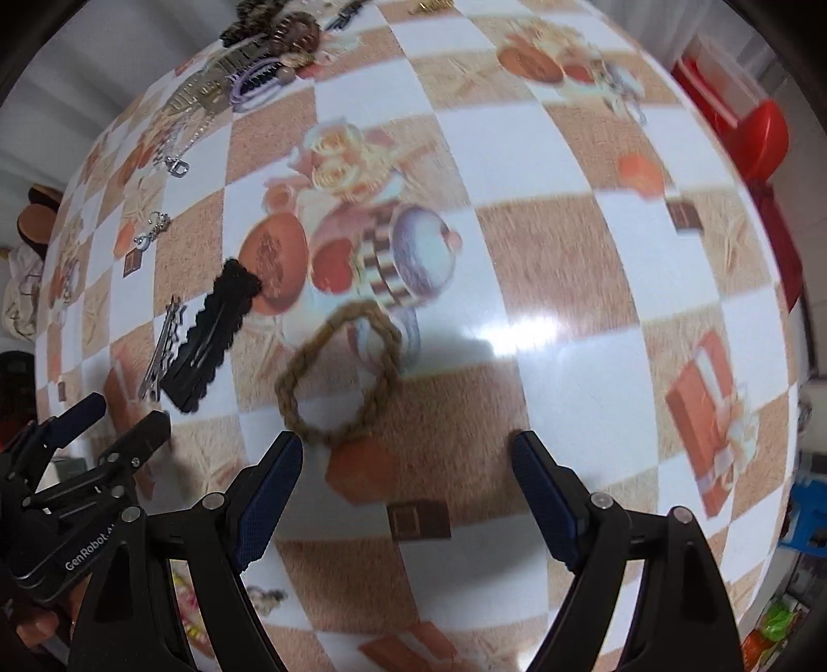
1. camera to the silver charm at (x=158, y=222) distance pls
About 15.7 centimetres.
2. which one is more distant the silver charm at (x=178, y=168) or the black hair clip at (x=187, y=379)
The silver charm.
